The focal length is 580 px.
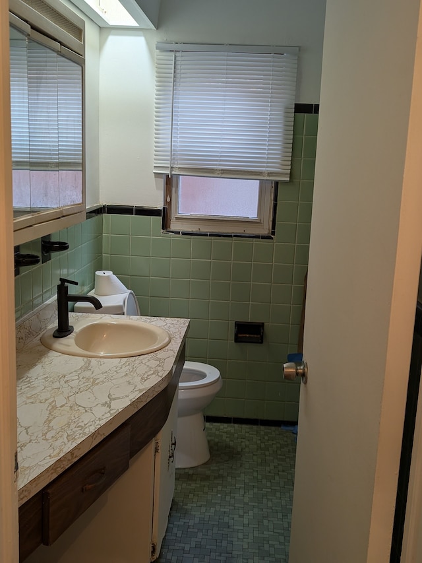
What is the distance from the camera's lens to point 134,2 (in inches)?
104

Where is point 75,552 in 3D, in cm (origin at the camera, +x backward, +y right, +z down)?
(-203, -48, 95)

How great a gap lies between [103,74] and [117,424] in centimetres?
230

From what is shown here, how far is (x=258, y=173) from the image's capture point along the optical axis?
3.32 m

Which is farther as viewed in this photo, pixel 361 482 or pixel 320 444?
pixel 320 444

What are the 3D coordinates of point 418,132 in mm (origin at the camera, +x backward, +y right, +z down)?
(-795, 286, -206)

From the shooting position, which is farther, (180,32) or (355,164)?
(180,32)

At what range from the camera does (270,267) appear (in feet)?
11.3

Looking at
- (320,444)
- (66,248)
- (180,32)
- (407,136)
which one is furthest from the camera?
(180,32)

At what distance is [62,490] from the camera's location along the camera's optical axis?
139cm

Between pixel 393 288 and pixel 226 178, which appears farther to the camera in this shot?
pixel 226 178

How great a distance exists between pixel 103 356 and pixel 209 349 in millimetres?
1555

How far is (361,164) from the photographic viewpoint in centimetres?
105

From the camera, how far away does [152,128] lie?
3326 mm

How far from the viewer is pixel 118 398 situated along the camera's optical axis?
1724mm

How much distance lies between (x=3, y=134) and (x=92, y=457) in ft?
3.25

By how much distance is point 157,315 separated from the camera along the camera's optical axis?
3516mm

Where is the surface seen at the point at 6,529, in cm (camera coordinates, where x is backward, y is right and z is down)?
(-89, -32, 38)

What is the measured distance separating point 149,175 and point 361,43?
2393 millimetres

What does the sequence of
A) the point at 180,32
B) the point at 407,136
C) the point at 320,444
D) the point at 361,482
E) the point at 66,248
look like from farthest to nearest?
1. the point at 180,32
2. the point at 66,248
3. the point at 320,444
4. the point at 361,482
5. the point at 407,136

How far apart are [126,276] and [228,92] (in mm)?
1226

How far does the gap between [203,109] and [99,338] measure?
5.11 ft

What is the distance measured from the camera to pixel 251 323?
349 centimetres
